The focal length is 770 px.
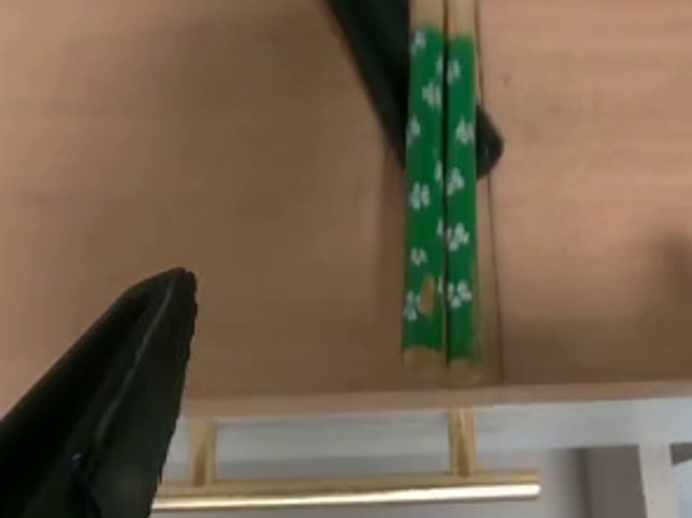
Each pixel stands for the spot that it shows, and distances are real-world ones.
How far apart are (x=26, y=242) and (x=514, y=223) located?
0.318ft

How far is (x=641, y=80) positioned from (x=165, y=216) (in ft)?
0.34

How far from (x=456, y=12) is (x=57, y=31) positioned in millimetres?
88

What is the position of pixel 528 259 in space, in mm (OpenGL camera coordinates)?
(36, 0, -149)

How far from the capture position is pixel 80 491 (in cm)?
8.7

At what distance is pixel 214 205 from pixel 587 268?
7.6 cm

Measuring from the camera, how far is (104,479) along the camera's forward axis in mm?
91

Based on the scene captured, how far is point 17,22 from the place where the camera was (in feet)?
0.60

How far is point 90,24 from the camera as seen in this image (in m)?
0.18

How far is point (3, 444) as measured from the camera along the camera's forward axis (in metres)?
0.09

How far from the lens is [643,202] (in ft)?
0.50

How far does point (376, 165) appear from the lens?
0.528ft

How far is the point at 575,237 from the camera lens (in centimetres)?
15.0

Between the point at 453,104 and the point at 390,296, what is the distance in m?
0.04

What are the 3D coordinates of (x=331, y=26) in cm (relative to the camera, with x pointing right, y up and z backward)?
(-0.2, 5.1, -17.6)

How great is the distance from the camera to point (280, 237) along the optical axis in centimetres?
15.6

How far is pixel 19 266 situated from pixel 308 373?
61 mm

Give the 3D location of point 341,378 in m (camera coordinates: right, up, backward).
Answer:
(-0.001, -0.022, -0.144)
